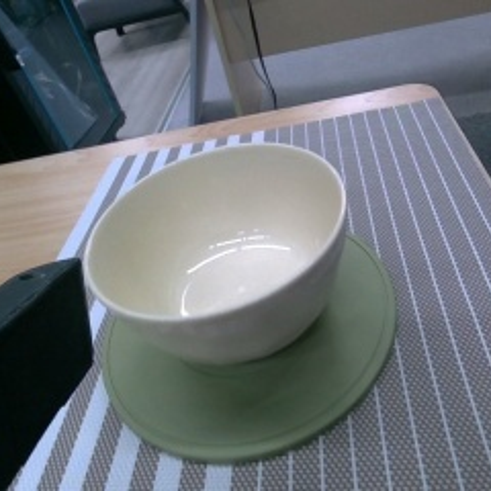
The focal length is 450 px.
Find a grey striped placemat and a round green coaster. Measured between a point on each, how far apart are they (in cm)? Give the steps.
Grey striped placemat: at (461, 307), depth: about 21.8 cm
Round green coaster: at (277, 393), depth: about 20.2 cm
Offset in the image plane: about 9.8 cm
Depth offset = 21.8 - 20.2 = 1.6 cm
Straight-line distance = sqrt(offset in the image plane^2 + depth offset^2) = sqrt(9.8^2 + 1.6^2) = 9.9 cm
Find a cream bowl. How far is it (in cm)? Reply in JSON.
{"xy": [221, 250], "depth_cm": 26.4}
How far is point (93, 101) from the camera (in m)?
1.823
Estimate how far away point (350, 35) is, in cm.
142.2
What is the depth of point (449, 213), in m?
0.270
